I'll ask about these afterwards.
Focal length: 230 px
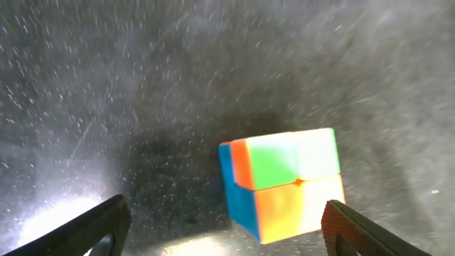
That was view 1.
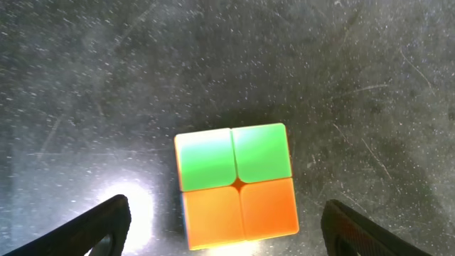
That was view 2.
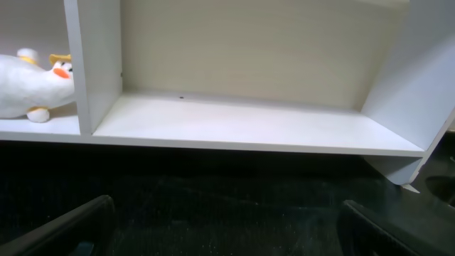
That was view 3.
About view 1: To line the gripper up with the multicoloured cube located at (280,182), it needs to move 1.0 in right.
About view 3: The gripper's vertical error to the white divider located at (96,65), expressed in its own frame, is 0.3 in up.
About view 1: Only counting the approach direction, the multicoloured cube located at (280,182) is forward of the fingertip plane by 0.6 in.
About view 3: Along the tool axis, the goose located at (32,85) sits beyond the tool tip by 8.1 in.
